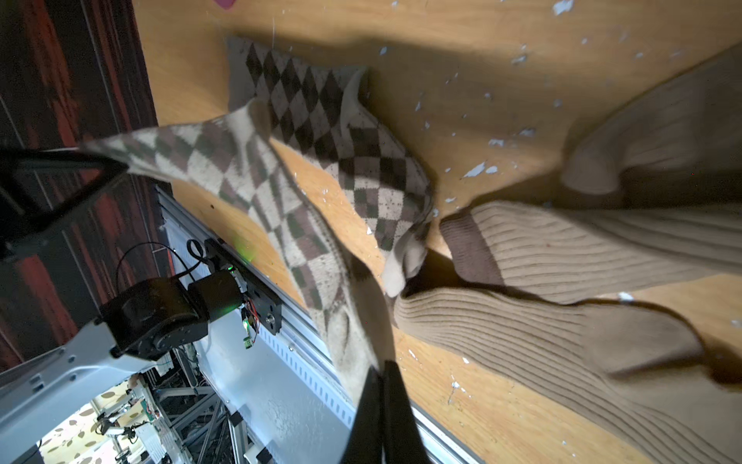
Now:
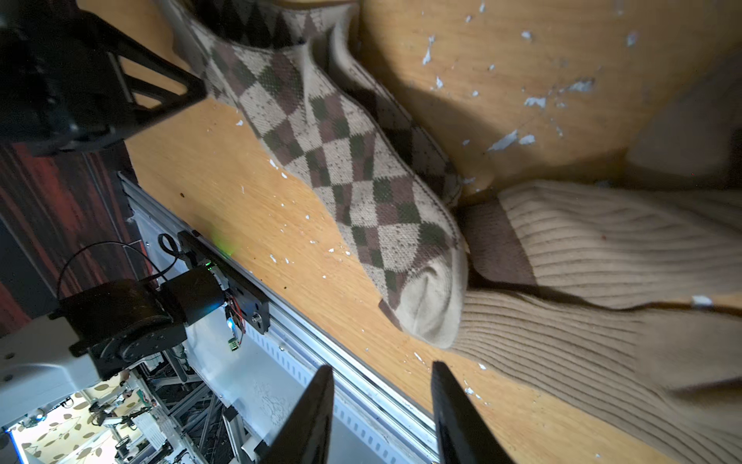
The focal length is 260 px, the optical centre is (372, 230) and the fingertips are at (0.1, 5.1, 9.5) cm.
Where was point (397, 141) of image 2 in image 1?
[394, 167]
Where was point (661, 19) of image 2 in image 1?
[574, 91]
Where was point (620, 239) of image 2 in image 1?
[558, 246]
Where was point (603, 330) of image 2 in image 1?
[555, 322]
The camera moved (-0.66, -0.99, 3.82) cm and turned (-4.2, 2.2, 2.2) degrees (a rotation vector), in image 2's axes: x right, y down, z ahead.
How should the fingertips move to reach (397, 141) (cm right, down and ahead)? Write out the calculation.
Match in image 1: (394, 167)
Lens distortion: small, but non-square pixels can throw off triangulation
Depth by eye ≈ 14.8 cm
Right of the camera ≈ 1.4 cm
Down from the camera ≈ -4.8 cm
From the fingertips = (right, down, depth) - fingertips = (1.4, -4.8, 14.8) - (0.1, 5.1, 9.5) = (1.3, -9.9, 5.3) cm
Between the fingers? no
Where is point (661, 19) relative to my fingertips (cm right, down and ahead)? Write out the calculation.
Match in image 1: (574, 91)
Lens distortion: small
With the camera's turn undone = (574, 91) rotated by (4.2, -2.2, -2.2) degrees = (561, 62)
Parallax in x = 561 - 661 = -100 px
Pixels from centre = 561 - 372 = 189 px
Depth = (focal length * move right - pixels from centre * move ahead) / parallax = (260 * (-0.66) - 189 * 3.82) / (-100) = (-171.6 - 721.98) / (-100) = -893.58 / (-100) = 8.9 cm
Right of the camera ≈ 10.0 cm
Down from the camera ≈ -6.8 cm
From the fingertips = (right, down, depth) - fingertips = (10.0, -6.8, 8.9) - (0.1, 5.1, 9.5) = (9.9, -11.9, -0.6) cm
Between the fingers? no
